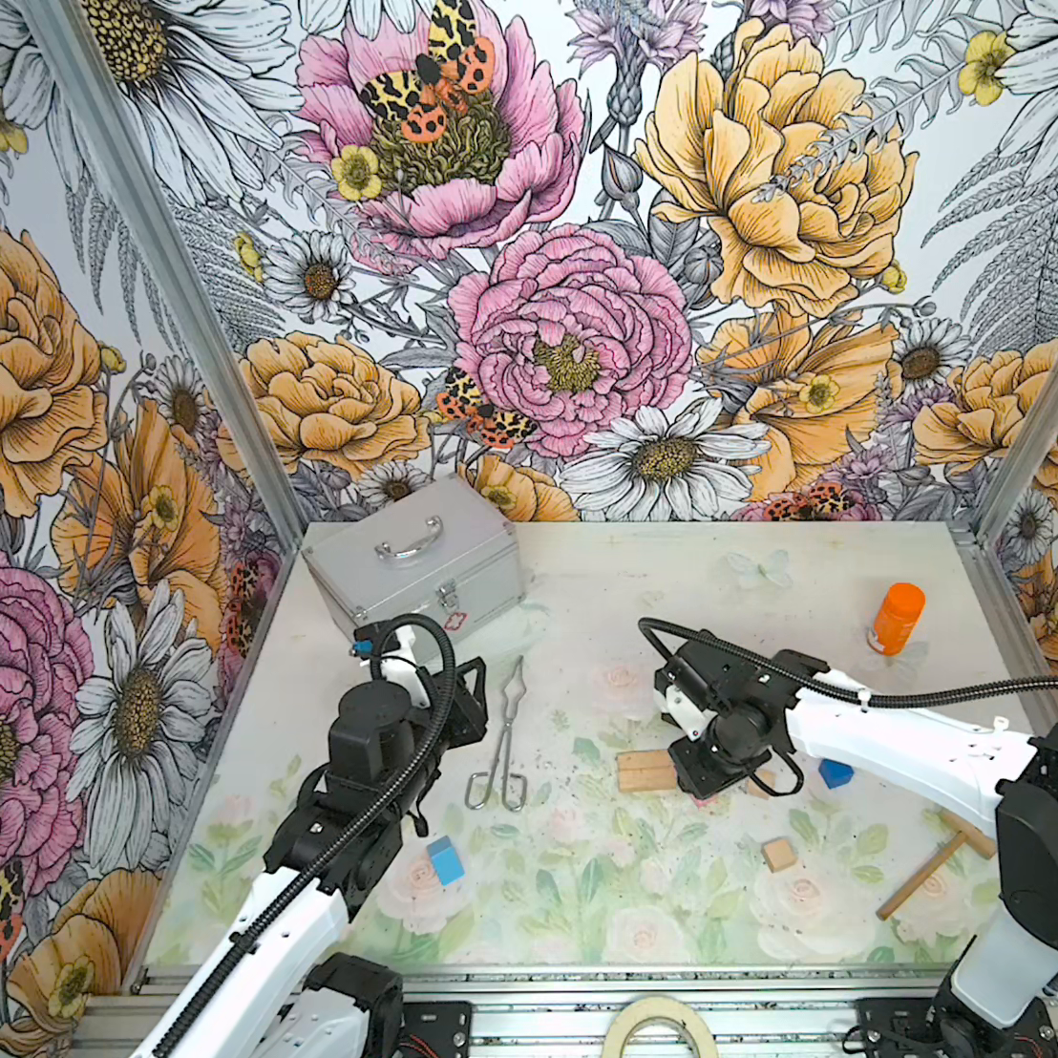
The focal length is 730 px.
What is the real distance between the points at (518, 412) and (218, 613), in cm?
51.9
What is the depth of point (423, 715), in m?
0.68
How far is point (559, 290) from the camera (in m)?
0.95
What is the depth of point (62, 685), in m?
0.74
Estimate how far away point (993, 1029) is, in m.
0.64
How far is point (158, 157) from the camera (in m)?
0.82
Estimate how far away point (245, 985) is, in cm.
46.9
